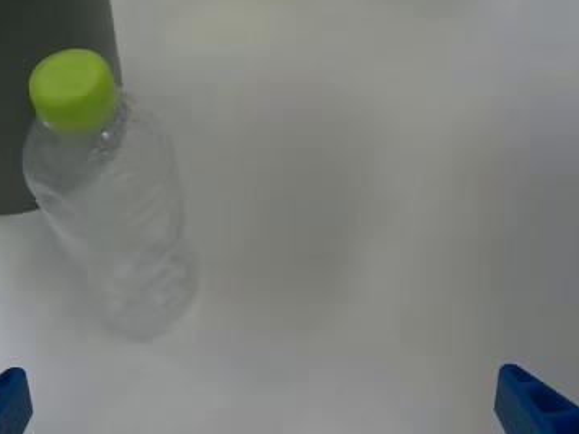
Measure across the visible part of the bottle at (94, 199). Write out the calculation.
Physical size: about 6.3 cm
Edge pixels: (51, 224), (173, 156)
Size in pixels = sqrt((173 - 51)^2 + (224 - 156)^2) = 140 px
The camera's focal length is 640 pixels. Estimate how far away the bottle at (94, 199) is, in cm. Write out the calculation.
Distance from the camera = focal length * physical size / size in pixels = 640 * 6.3 / 140 = 28.8 cm
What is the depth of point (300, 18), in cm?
55.0
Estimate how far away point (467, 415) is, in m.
0.376
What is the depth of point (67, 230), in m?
0.287
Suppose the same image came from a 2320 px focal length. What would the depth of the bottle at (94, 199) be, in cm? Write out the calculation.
Distance from the camera = focal length * physical size / size in pixels = 2320 * 6.3 / 140 = 104.4 cm
